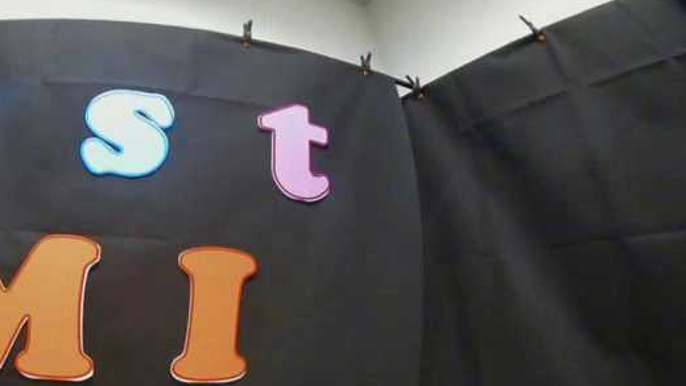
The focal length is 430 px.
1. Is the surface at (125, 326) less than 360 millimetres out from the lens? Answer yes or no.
No
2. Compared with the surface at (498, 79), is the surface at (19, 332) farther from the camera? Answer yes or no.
No
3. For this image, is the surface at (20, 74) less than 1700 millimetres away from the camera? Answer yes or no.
Yes
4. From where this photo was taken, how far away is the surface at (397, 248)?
Approximately 1063 millimetres
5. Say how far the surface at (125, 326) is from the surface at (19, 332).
Approximately 196 millimetres
